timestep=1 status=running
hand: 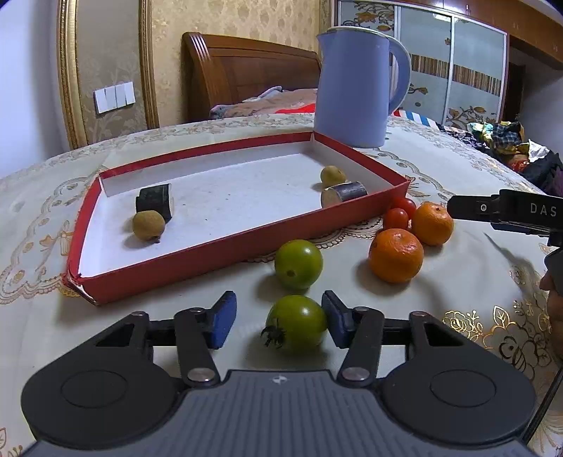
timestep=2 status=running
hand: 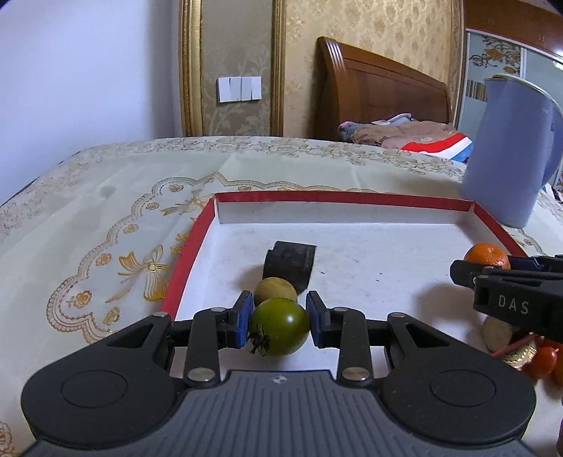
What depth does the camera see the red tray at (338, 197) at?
26.4 cm
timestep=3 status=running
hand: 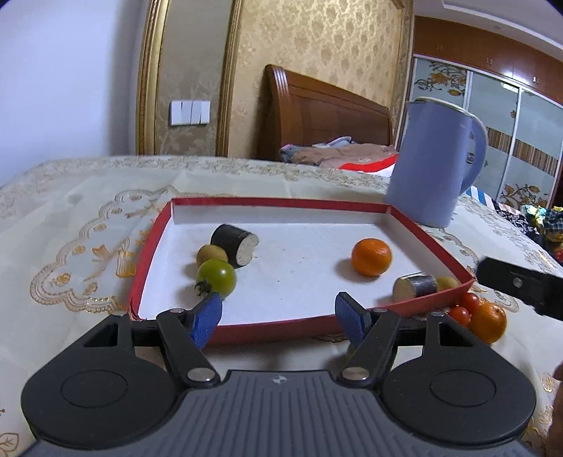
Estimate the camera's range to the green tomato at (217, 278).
20.0 cm
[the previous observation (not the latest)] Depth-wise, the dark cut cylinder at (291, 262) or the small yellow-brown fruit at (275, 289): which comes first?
the small yellow-brown fruit
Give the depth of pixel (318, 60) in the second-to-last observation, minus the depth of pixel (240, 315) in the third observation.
81.3 cm
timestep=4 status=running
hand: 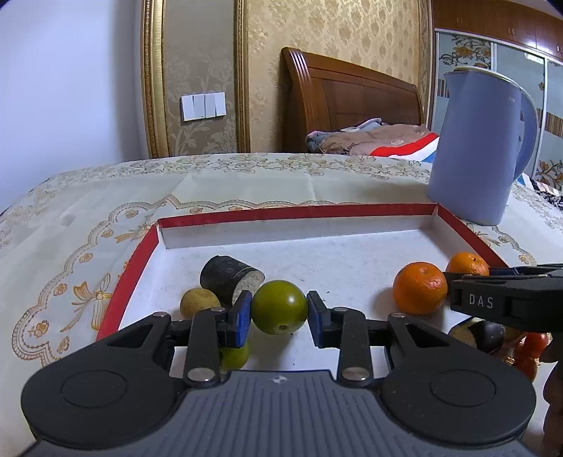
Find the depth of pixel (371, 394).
5.1 cm
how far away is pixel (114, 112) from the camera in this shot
68.9 cm
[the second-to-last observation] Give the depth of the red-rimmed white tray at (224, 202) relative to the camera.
32.1 cm
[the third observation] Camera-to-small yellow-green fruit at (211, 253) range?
23.2 cm
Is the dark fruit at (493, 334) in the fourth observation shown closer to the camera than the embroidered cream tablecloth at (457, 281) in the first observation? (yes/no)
yes
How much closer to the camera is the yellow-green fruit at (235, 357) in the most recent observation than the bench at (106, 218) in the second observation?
14.3 cm
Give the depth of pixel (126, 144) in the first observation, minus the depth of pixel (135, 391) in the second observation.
42.5 cm
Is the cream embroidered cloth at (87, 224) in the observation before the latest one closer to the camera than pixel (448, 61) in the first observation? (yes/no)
yes
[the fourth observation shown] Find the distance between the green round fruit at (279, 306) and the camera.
13.7 cm
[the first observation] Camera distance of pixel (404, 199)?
25.0 cm
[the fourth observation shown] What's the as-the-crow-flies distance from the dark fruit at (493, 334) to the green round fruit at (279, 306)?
14.4 cm
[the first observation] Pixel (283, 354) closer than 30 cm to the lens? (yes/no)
yes
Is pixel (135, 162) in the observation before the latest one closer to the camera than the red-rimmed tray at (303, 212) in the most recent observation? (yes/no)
no
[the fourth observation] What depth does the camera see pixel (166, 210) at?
32.5 cm
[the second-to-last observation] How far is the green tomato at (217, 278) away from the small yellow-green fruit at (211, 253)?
3.9 cm
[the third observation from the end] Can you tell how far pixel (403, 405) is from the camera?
4.5 cm
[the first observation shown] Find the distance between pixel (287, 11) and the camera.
161.8 cm
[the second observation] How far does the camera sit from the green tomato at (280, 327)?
12.1 cm
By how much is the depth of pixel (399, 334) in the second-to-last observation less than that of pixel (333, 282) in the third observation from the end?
12.1 cm
